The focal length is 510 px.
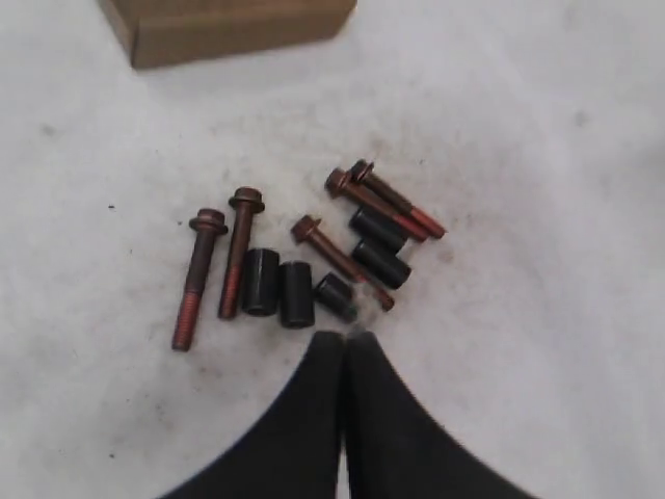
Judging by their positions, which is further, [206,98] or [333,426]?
[206,98]

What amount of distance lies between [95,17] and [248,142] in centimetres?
12.0

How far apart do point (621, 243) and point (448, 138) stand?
0.16 metres

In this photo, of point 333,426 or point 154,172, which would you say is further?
point 154,172

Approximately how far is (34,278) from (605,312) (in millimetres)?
357

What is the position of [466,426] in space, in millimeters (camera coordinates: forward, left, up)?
(291, -74, -112)

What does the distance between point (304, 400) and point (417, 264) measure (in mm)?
248

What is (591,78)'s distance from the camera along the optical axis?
0.49 metres

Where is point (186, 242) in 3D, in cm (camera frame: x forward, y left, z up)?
(27.6, 7.9, -0.8)

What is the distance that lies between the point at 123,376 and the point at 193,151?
131 mm

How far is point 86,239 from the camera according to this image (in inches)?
10.15

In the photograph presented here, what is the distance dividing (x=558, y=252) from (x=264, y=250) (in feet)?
0.74

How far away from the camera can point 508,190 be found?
0.39m

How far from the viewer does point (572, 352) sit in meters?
0.34

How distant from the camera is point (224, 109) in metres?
0.32

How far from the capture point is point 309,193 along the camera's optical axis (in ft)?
1.05

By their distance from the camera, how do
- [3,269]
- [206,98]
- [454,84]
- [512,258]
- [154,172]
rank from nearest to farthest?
[3,269] < [154,172] < [206,98] < [512,258] < [454,84]

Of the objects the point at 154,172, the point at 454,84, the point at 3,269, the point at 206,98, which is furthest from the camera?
the point at 454,84

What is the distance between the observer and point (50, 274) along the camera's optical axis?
24.5 centimetres

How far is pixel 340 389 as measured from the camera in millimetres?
97

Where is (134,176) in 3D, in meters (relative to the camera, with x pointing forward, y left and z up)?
(0.282, 0.109, 0.028)

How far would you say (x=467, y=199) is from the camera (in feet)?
1.20

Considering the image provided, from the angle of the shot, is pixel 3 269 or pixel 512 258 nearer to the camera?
pixel 3 269
